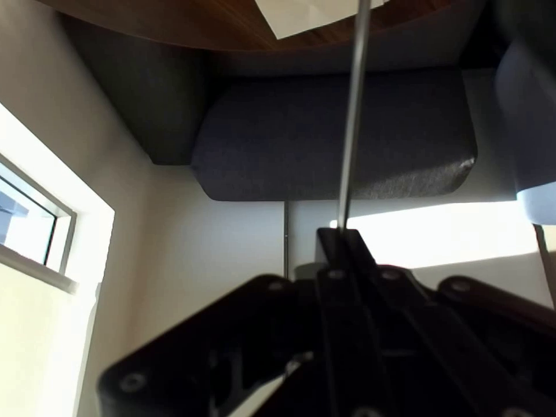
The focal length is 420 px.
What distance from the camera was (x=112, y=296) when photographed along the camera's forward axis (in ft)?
4.71

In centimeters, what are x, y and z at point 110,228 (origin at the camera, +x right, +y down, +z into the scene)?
(-56.4, 6.7, 140.6)

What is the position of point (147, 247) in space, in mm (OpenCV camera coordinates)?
(-512, 153, 1642)

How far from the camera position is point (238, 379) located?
0.11 metres

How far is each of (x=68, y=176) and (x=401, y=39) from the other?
3.497 feet

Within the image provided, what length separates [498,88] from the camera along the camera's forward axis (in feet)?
4.99

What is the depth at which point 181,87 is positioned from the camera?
127.2 centimetres

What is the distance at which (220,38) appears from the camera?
0.48 m

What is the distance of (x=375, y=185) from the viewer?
4.760 ft

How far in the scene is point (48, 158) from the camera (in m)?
1.11

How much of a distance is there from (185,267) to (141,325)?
26.2cm

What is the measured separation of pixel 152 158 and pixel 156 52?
23.89 inches

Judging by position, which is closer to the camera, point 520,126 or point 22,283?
point 22,283

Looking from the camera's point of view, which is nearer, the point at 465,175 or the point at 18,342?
the point at 18,342

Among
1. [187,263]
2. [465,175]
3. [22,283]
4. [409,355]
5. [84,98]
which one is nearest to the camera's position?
[409,355]

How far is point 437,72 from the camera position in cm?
144.6

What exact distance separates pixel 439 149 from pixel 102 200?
1090 millimetres

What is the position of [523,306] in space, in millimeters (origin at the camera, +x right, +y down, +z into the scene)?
(63, 26, 113)

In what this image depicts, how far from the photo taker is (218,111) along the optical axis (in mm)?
1408

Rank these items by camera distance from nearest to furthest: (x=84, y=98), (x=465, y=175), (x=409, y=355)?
1. (x=409, y=355)
2. (x=84, y=98)
3. (x=465, y=175)

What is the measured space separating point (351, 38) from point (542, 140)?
1.22 m

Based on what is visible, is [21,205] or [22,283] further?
[21,205]

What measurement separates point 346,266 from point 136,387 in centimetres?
7.5
